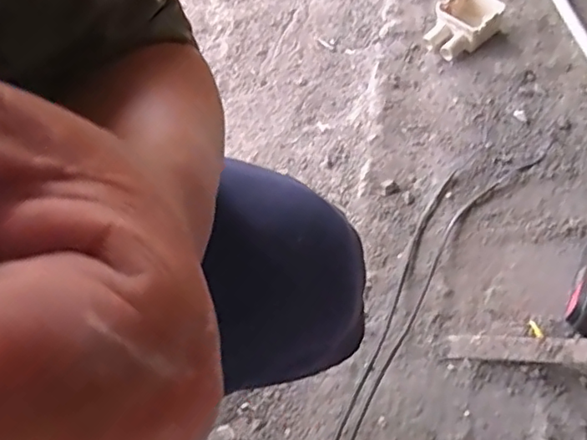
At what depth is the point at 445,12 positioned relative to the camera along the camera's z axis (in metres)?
0.857

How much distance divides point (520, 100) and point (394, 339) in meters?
0.406

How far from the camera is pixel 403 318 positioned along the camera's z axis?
66.3 cm

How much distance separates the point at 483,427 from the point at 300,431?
192mm

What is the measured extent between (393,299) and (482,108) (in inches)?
12.91

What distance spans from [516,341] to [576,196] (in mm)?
231

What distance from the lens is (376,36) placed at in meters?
0.937

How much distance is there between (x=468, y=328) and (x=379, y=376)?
0.114 m

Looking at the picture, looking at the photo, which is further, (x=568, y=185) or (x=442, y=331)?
(x=568, y=185)

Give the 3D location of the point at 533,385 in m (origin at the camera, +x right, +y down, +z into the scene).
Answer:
(0.258, 0.176, 0.604)

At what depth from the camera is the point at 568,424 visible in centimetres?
58.4

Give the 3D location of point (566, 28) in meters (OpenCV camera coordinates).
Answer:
(0.438, -0.306, 0.859)

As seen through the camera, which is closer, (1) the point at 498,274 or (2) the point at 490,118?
(1) the point at 498,274

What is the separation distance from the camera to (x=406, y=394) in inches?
24.54

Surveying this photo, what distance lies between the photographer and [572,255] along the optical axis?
0.680 meters

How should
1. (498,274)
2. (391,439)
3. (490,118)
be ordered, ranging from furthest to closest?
1. (490,118)
2. (498,274)
3. (391,439)

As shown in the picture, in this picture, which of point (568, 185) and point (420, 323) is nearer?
point (420, 323)

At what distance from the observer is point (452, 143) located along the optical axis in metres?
0.777

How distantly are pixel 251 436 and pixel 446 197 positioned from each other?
1.231ft

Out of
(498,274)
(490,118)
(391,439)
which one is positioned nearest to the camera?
(391,439)

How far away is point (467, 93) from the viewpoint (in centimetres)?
82.6

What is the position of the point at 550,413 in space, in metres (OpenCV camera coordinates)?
(0.270, 0.201, 0.591)

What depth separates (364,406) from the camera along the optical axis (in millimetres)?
626
